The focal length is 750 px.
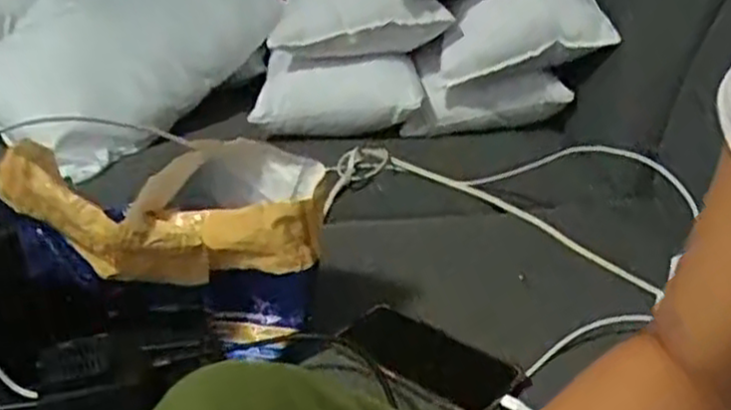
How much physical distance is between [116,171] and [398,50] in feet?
1.474

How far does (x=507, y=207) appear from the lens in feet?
3.241

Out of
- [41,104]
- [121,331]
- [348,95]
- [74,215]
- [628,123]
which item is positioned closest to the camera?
[74,215]

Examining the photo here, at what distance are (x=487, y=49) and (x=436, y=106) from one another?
114mm

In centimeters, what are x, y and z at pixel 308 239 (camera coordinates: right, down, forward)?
(-4.9, 2.9, 64.3)

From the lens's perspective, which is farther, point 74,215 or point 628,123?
point 628,123

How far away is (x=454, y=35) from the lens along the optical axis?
1114mm

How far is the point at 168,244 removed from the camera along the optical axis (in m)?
0.607

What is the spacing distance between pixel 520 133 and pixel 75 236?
75.8 cm

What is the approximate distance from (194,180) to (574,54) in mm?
650

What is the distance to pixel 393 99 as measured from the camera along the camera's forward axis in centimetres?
117.7

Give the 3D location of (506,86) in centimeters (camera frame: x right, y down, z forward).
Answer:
(21.3, -18.0, 113.6)

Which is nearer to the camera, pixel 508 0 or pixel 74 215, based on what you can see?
pixel 74 215

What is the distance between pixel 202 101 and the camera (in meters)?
1.250

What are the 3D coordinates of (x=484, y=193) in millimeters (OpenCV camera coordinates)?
(159, -15, 1002)

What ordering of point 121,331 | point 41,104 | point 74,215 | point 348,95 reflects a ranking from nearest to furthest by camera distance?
point 74,215, point 121,331, point 348,95, point 41,104

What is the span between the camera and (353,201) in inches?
39.80

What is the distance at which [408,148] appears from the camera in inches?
45.27

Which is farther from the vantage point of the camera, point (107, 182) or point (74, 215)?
point (107, 182)

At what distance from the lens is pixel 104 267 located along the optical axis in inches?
24.01

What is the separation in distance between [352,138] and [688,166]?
50.6 cm

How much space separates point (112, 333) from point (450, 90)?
25.56 inches

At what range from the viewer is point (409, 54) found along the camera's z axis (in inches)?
44.85
